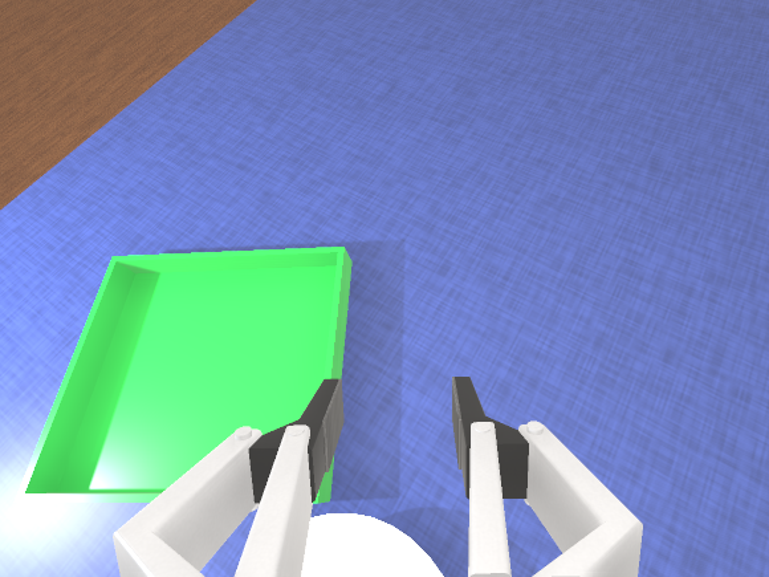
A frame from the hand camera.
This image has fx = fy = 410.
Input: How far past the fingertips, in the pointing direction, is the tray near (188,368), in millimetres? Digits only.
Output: 180
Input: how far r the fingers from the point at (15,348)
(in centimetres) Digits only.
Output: 41.7
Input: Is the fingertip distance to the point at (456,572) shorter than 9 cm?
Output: no
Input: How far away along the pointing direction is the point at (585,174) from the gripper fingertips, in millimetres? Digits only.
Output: 273
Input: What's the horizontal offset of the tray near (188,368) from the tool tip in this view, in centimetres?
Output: left by 18.5
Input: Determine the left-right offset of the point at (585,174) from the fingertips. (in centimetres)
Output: right by 17.1
